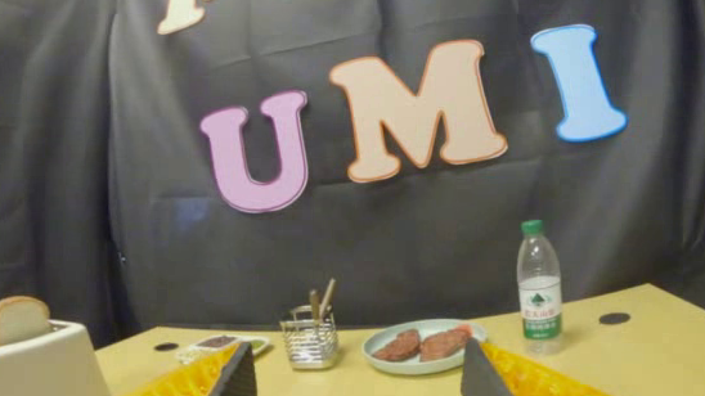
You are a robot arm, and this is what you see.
Question: Guess how far the wooden table at x=688, y=361 is from the lens.
Answer: 0.369 m

Question: Say the depth of pixel x=611, y=44.
Answer: 0.818 m

Question: What's farther from the viewpoint: pixel x=690, y=311 or pixel x=278, y=352?
Answer: pixel x=278, y=352

